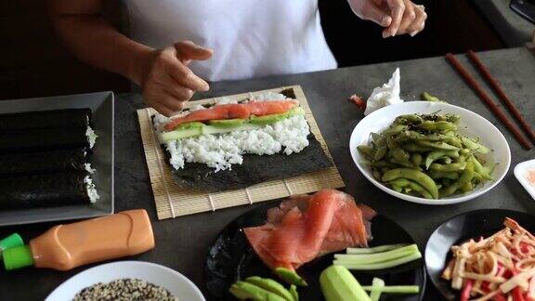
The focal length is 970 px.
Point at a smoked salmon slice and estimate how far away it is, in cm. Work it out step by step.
Position in the image: (235, 111)
Edge pixels: (165, 124), (296, 102)
Span in pixels = √((296 − 165)² + (124 − 102)²) = 133 px
Actual span ≈ 18.4 cm
Distance from the camera = focal length × actual span ÷ span in pixels = 970 × 18.4 ÷ 133 = 134.2 cm
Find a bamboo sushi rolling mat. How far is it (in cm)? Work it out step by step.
Position in the image: (215, 201)
Edge pixels: (150, 176), (334, 165)
Span in pixels = √((334 − 150)² + (176 − 165)²) = 184 px
Actual span ≈ 24.1 cm
Distance from the camera = focal length × actual span ÷ span in pixels = 970 × 24.1 ÷ 184 = 127.0 cm
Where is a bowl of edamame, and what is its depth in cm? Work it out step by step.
Position in the image: (429, 151)
Edge pixels: (349, 142), (509, 161)
Span in pixels = √((509 − 349)² + (161 − 142)²) = 161 px
Actual span ≈ 21.0 cm
Distance from the camera = focal length × actual span ÷ span in pixels = 970 × 21.0 ÷ 161 = 126.5 cm
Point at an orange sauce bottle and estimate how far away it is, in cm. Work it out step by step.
Position in the image: (84, 242)
Edge pixels: (5, 259), (151, 228)
Span in pixels = √((151 − 5)² + (259 − 228)²) = 149 px
Actual span ≈ 18.1 cm
Distance from the camera = focal length × actual span ÷ span in pixels = 970 × 18.1 ÷ 149 = 117.8 cm
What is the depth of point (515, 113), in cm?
139.0
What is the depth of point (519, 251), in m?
1.155
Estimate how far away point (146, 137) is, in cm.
134.1
